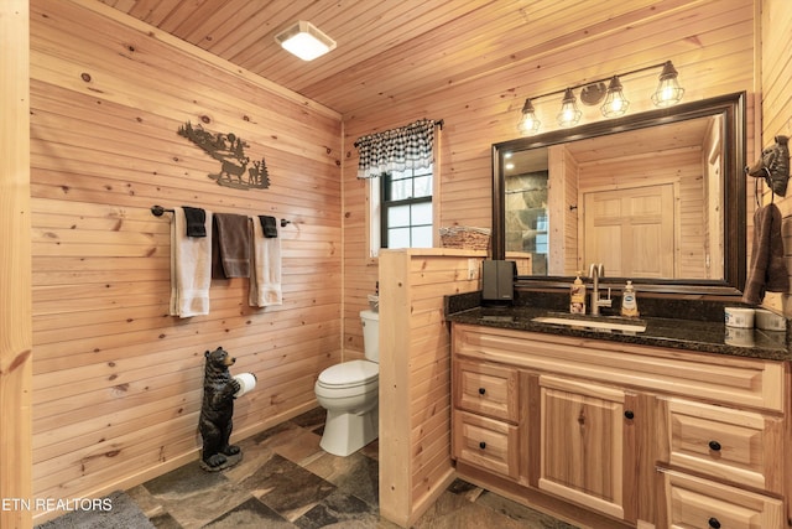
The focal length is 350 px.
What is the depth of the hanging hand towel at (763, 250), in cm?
134.6
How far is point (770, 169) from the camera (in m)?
1.377
